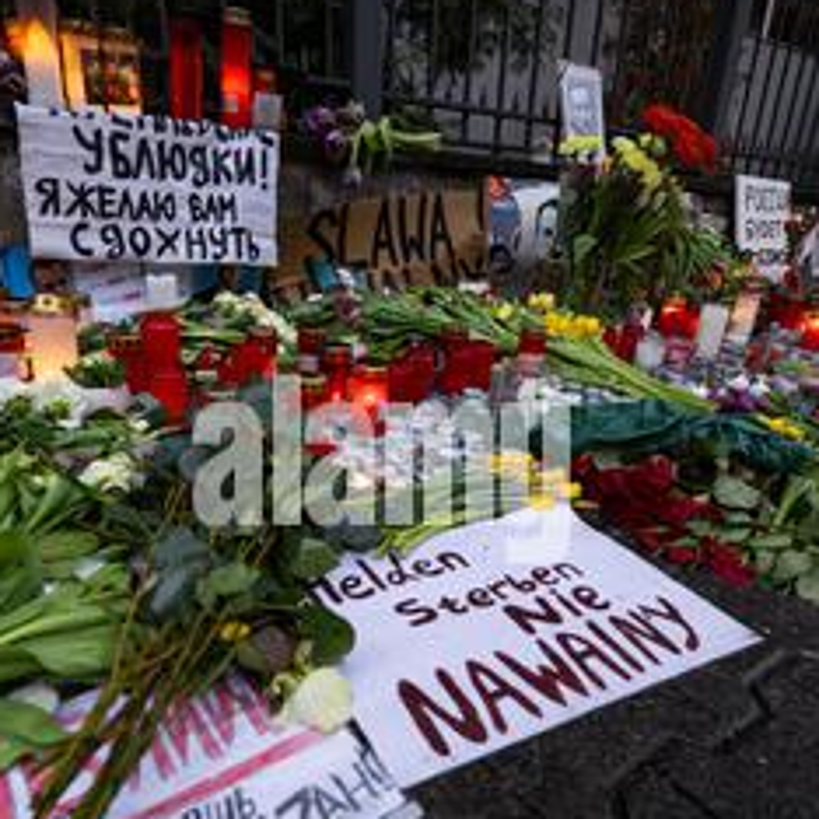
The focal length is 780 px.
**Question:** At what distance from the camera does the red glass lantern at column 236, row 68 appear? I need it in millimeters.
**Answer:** About 1087 millimeters from the camera.

